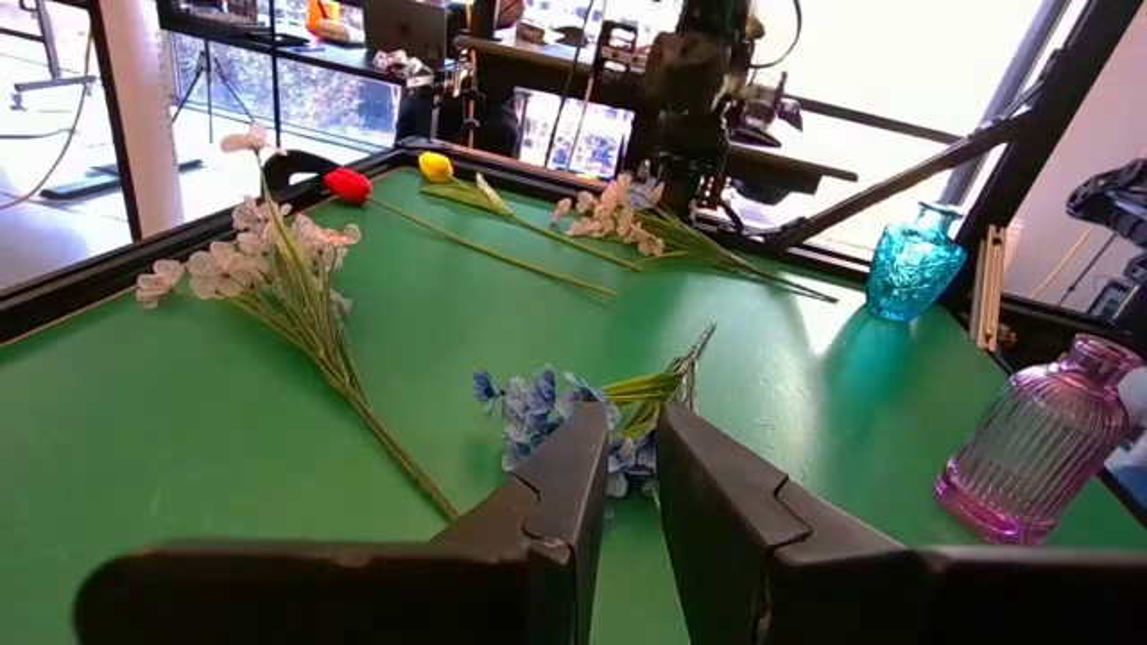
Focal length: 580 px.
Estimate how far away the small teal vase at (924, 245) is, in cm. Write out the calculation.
Real size ≈ 13.9 cm
Edge pixels: (888, 318), (945, 204)
Apparent size = √((945 − 888)² + (318 − 204)²) = 127 px
Distance from the camera = focal length × real size / apparent size = 580 × 13.9 / 127 = 63.5 cm
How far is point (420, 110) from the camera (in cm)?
238.4
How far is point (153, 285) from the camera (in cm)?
40.2
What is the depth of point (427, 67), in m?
2.356
